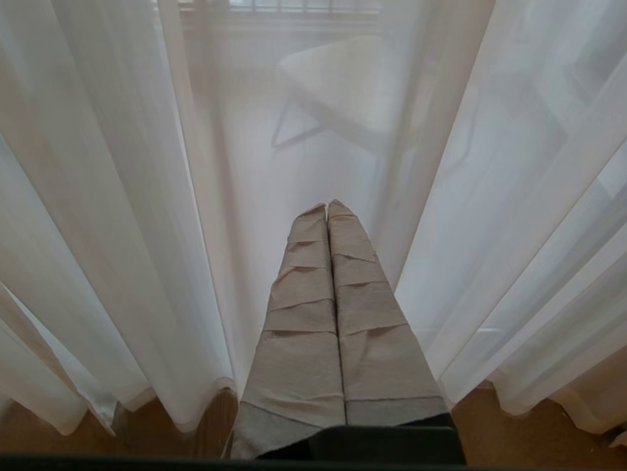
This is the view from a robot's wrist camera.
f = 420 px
which nearer the spot at (x=138, y=333) or the chair at pixel (x=341, y=91) ... chair at pixel (x=341, y=91)
depth at the spot at (x=315, y=135) (millimeters) ... 538
the spot at (x=284, y=63) camera distance (millimeters) ... 481
camera-nearest of the spot at (x=84, y=182) and the spot at (x=63, y=93) ... spot at (x=63, y=93)
depth reading for the spot at (x=335, y=150) (millimeters) ... 549
straight-line distance the chair at pixel (x=341, y=91) to the spot at (x=84, y=182) (millimeters) ... 349
the spot at (x=105, y=116) distance to camera (millimeters) ... 478
